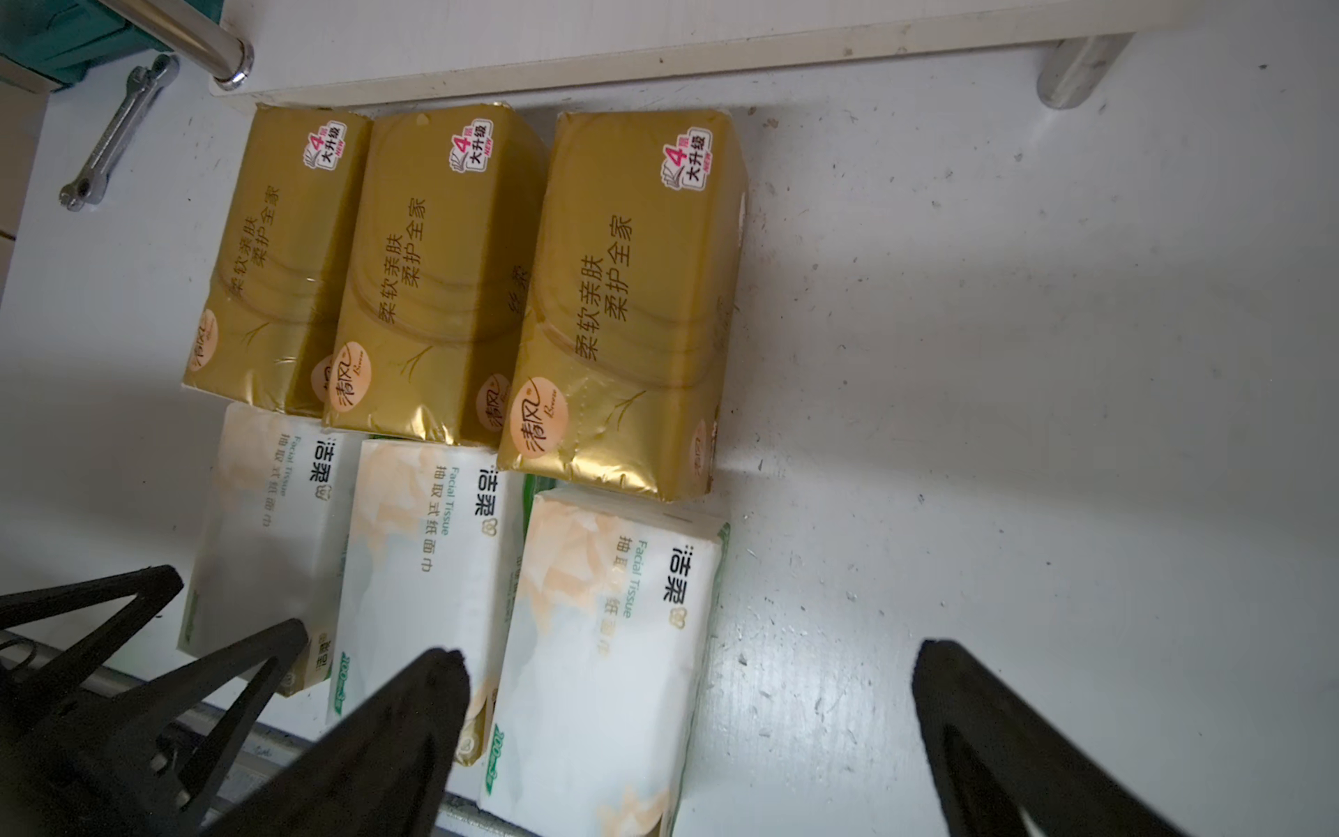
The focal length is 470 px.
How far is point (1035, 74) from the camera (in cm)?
23.5
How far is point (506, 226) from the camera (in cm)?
22.9
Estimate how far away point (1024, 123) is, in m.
0.23
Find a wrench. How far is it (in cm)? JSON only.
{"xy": [146, 79], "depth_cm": 38.7}
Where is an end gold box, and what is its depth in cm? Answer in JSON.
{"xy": [625, 335], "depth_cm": 19.4}
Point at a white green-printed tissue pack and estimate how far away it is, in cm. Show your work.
Position in the image: (607, 637)
Edges: (506, 651), (697, 687)
Size in the image = √((697 − 506)² + (687 − 651)²) = 194 px
True size ≈ 8.7 cm
Depth = focal length × true size / size in the image = 470 × 8.7 / 194 = 21.1 cm
